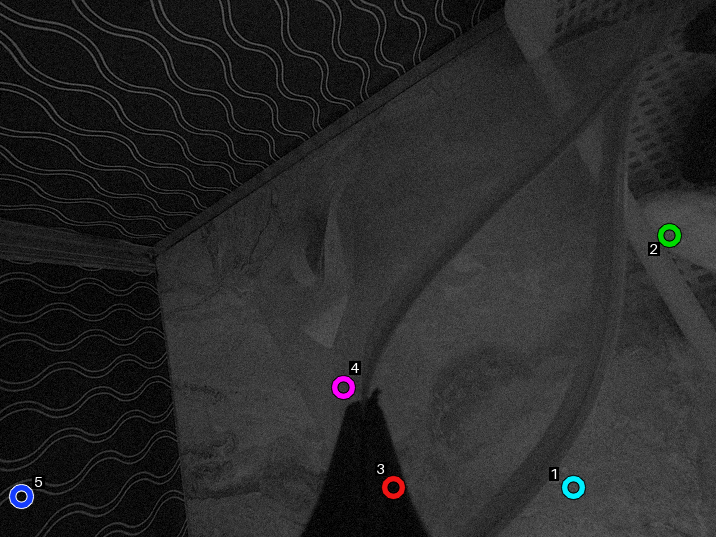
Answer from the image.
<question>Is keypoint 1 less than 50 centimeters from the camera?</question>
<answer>Yes</answer>
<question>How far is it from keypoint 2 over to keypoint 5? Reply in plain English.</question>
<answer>From keypoint 2 to keypoint 5 it is 68.9 centimeters.</answer>
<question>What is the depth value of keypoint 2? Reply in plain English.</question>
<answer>Keypoint 2 has a depth from the camera of 22.0 centimeters.</answer>
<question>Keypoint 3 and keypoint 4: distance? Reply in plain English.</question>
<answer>The straight-line distance between keypoint 3 and keypoint 4 is 31.0 centimeters.</answer>
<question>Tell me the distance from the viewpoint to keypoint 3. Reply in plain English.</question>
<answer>Keypoint 3 is at a depth of 6.7 centimeters.</answer>
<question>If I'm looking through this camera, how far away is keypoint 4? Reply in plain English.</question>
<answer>The distance from the camera to keypoint 4 comes out to 36.4 centimeters.</answer>
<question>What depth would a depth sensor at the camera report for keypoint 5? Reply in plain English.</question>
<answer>The distance between the lens and keypoint 5 is 36.9 centimeters.</answer>
